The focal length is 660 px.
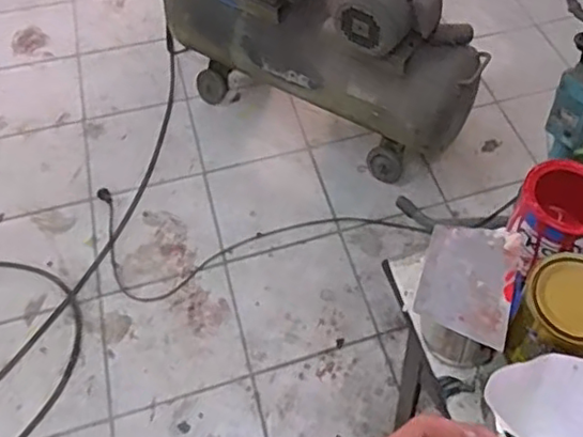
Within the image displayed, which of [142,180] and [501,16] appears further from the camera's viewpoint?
[501,16]

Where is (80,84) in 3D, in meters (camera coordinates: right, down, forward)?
(-0.676, -0.438, 2.197)

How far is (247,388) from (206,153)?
743mm

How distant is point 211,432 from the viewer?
149.3 centimetres

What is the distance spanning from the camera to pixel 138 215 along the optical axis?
185.3cm

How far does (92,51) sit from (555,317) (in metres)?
2.057

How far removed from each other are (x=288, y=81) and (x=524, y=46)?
3.405ft

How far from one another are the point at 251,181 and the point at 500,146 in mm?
745

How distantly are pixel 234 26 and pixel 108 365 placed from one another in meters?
0.930

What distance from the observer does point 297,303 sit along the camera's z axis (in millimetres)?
1656

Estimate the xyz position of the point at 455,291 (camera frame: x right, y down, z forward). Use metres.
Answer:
(0.176, 0.078, 0.699)

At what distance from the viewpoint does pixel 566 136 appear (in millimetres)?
1082

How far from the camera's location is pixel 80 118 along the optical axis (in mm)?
2106

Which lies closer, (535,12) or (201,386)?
(201,386)

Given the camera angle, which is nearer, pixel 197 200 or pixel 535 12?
pixel 197 200

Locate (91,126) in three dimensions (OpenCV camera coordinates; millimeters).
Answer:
(-604, -286, 2080)

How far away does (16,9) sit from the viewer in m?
2.513

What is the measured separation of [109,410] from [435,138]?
0.986 meters

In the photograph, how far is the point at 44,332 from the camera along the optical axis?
1.663 m

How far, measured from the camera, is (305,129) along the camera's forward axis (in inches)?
78.50

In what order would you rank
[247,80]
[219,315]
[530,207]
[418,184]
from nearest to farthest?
[530,207]
[219,315]
[418,184]
[247,80]

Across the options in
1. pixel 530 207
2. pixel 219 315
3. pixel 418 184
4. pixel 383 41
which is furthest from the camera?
pixel 418 184

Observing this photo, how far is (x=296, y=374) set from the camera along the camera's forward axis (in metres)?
1.547
